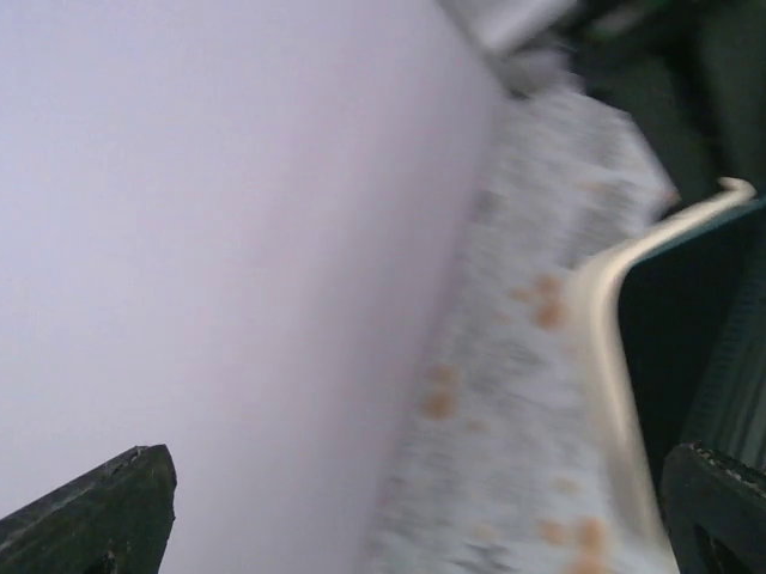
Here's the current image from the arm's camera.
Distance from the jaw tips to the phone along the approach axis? The phone: 1.9 inches.
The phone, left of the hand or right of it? Right, judging by the image.
